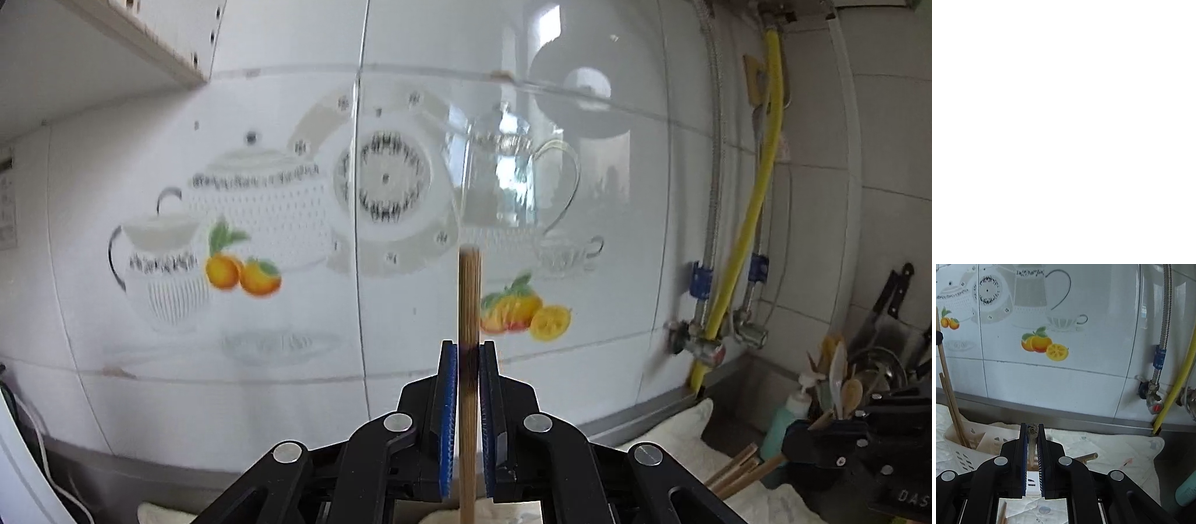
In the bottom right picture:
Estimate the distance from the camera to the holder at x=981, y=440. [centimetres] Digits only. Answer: 27.5
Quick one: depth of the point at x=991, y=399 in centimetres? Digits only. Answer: 41.3
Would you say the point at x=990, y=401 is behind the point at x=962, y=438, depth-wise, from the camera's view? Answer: yes
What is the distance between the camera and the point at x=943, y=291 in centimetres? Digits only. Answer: 27.1
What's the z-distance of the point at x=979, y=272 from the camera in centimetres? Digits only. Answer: 25.4
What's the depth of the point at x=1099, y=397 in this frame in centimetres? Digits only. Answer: 38.3
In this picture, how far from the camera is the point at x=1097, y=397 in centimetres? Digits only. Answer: 38.4
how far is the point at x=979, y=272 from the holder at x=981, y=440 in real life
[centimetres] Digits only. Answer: 34.8
